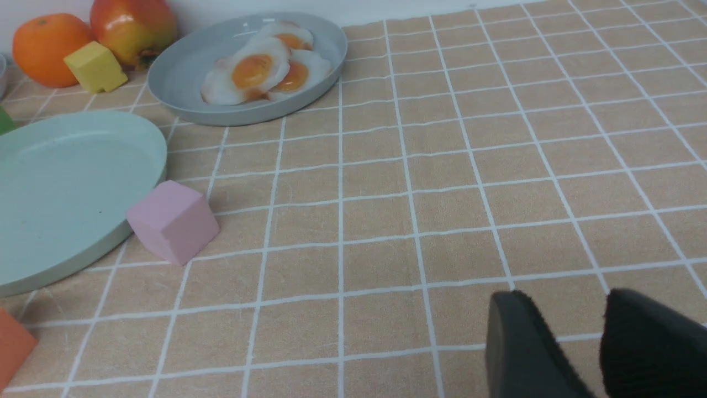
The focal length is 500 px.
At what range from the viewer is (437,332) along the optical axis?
0.257 m

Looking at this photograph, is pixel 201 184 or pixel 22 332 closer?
pixel 22 332

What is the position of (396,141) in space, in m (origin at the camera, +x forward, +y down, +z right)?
(0.379, -0.051, 0.025)

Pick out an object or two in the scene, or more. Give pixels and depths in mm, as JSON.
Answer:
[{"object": "eggs", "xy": [259, 68], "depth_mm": 435}]

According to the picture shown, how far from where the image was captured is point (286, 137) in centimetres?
40.1

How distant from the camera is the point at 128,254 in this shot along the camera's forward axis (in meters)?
0.326

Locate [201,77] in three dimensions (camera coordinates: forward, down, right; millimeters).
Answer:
(481, -125, -155)

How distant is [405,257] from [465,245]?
1.42 inches

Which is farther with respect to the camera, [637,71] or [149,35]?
[149,35]

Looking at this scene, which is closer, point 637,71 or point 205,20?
point 637,71

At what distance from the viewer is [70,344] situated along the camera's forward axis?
0.919 ft

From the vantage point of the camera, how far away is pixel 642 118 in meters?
0.357

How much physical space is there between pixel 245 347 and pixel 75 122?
0.280 metres

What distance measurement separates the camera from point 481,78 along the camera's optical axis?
16.79 inches

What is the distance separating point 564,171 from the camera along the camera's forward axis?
1.083 ft

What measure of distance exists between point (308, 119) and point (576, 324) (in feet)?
0.854

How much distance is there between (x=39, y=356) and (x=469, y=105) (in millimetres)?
334

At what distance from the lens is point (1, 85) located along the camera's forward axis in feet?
1.631
